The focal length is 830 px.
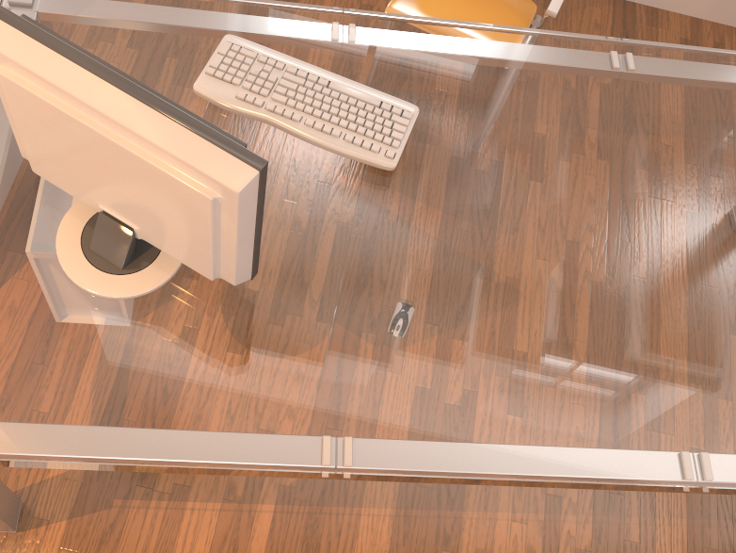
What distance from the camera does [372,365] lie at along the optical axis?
1.57 meters

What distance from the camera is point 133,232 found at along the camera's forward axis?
1515mm

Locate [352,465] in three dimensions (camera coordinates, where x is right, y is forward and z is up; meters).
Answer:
(-0.03, 1.48, -0.33)

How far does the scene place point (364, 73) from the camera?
6.15 ft

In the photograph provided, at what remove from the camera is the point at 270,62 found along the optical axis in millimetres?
1815

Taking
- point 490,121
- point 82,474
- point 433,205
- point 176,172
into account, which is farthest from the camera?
point 82,474

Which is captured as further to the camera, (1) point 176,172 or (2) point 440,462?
(2) point 440,462

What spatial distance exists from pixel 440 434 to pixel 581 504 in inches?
37.2

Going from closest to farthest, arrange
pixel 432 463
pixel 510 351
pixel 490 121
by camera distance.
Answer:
pixel 432 463
pixel 510 351
pixel 490 121

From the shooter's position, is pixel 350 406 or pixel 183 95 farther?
pixel 183 95

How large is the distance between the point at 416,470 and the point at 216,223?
56 cm

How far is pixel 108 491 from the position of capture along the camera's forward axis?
2110mm

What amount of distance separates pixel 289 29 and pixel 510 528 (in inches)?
54.9

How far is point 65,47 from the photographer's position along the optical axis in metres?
1.27

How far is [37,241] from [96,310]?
7.3 inches

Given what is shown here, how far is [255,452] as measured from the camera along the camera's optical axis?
1.46 m

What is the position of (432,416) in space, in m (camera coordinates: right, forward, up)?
(0.12, 1.54, -0.26)

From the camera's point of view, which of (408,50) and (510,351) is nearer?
(510,351)

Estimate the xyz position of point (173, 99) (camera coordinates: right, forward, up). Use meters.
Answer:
(-0.41, 1.76, 0.38)

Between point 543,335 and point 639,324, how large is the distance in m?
0.21

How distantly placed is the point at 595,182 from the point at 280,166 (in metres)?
0.69

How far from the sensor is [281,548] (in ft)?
6.95

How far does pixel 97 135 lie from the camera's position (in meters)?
1.30
